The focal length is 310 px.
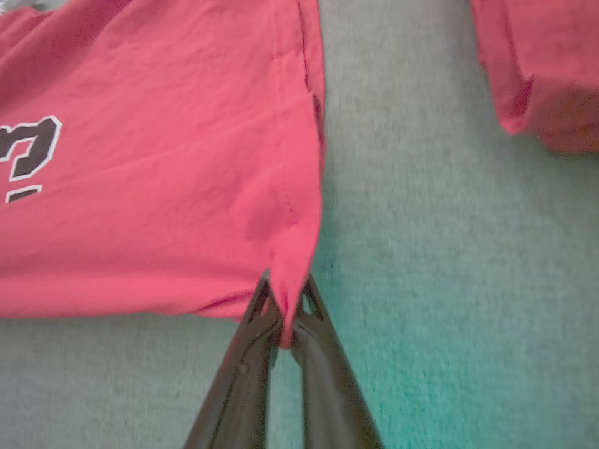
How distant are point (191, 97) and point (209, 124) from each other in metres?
0.022

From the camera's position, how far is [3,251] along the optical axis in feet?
0.421

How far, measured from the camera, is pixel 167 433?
11.6 cm

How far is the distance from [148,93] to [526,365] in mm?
198

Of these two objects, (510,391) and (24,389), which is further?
(24,389)

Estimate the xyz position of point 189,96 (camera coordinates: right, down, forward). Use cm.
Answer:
(-5.5, -6.4, 15.1)

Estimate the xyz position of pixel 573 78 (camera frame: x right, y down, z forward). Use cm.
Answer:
(7.9, -4.2, 9.0)

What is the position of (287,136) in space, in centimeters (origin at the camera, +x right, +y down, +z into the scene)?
(-0.5, -3.6, 12.5)

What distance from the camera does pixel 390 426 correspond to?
105 millimetres

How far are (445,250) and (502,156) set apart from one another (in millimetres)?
46

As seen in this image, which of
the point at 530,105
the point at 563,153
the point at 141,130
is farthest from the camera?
the point at 141,130

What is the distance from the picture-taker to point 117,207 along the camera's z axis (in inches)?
5.05

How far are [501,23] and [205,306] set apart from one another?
0.145 metres

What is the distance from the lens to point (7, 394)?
13.2 centimetres

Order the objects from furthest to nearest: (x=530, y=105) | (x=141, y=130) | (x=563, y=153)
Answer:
1. (x=141, y=130)
2. (x=563, y=153)
3. (x=530, y=105)

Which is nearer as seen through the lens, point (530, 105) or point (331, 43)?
point (530, 105)

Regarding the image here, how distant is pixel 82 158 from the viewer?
0.477 feet

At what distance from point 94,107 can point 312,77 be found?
0.117 m

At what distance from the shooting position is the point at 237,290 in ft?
0.375

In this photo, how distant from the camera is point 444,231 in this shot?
12.0 centimetres

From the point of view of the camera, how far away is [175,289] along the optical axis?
120 millimetres

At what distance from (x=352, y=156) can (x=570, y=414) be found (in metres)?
0.116

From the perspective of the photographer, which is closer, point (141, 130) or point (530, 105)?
point (530, 105)
